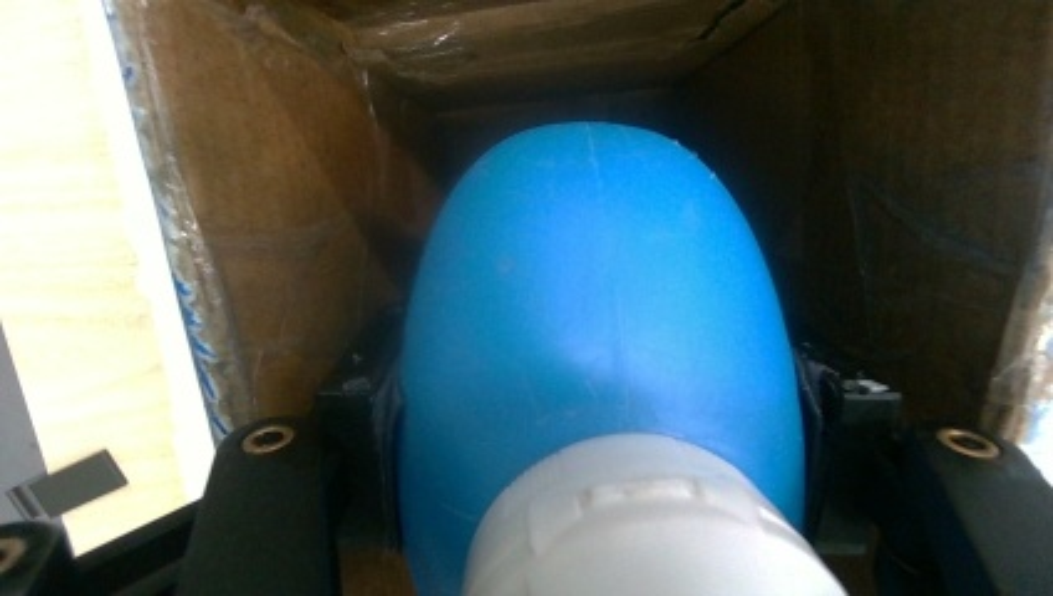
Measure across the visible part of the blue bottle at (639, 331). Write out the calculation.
True size ≈ 5.7 cm
Edge pixels: (400, 379), (775, 305)
Size in pixels = sqrt((775 - 400)^2 + (379 - 305)^2) = 382 px
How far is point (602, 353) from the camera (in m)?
0.07
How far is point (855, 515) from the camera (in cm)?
7.9
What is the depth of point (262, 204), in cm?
7.6
